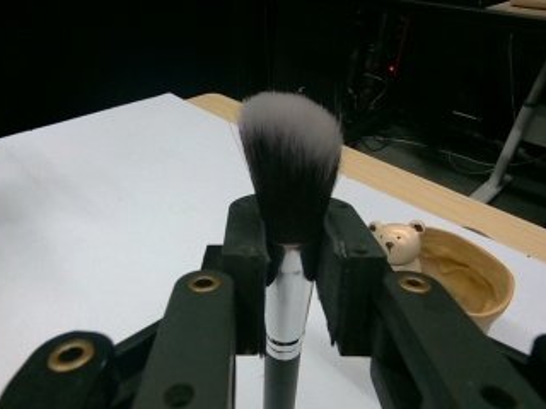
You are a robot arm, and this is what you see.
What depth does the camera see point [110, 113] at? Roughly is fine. 59 cm
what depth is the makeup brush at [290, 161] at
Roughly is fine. 7 cm
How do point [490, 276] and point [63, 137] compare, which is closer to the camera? point [490, 276]
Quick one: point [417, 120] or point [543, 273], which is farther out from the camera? point [417, 120]
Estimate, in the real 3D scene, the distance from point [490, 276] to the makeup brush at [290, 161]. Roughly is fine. 23 cm
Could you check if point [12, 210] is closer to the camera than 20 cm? no
